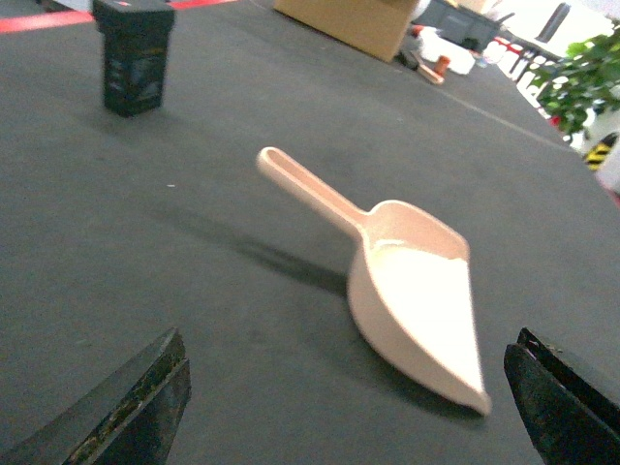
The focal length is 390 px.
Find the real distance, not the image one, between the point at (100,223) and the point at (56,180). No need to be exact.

8 centimeters.

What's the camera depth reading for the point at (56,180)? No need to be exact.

39 centimeters.

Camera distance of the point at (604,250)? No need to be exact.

73 centimeters.

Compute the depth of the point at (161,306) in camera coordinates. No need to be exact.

32 centimeters.

